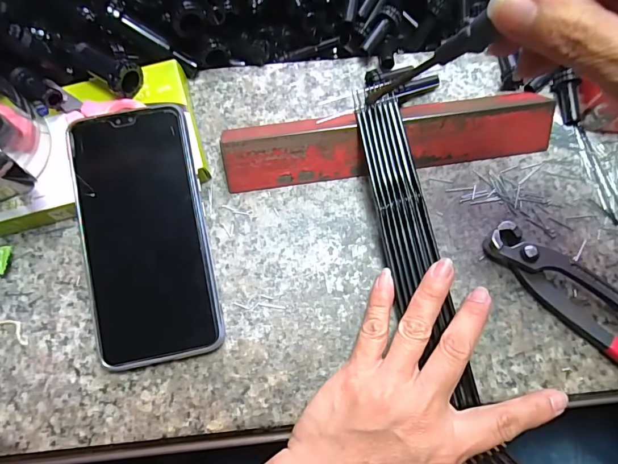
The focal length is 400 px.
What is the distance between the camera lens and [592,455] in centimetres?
36.1

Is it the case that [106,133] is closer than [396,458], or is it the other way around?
[396,458]

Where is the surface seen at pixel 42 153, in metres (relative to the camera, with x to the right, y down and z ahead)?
(-0.179, -0.053, 0.272)

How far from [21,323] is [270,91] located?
0.759ft

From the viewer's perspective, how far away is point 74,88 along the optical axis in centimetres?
28.5

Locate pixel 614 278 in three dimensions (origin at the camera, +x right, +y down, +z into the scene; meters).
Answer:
(0.202, 0.031, 0.267)

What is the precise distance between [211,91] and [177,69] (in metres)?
0.028

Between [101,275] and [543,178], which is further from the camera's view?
[543,178]

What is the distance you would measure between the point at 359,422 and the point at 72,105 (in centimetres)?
27.4

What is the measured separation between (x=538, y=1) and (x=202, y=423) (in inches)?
10.18

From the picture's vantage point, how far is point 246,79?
12.33 inches

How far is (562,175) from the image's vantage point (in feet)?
0.950

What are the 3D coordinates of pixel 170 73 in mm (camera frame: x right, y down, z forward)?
(-100, -114, 291)

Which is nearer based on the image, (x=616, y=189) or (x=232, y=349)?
(x=232, y=349)

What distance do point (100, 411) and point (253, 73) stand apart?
0.837ft

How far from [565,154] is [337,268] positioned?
7.40 inches

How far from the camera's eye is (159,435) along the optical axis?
0.238 m

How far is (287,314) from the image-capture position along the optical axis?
0.849ft

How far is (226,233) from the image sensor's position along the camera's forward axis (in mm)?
274

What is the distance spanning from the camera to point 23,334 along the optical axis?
0.253 metres

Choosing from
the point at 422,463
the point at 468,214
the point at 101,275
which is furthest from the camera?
the point at 468,214

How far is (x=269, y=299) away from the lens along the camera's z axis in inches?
10.29

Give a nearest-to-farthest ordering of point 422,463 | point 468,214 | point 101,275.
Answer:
point 422,463 < point 101,275 < point 468,214
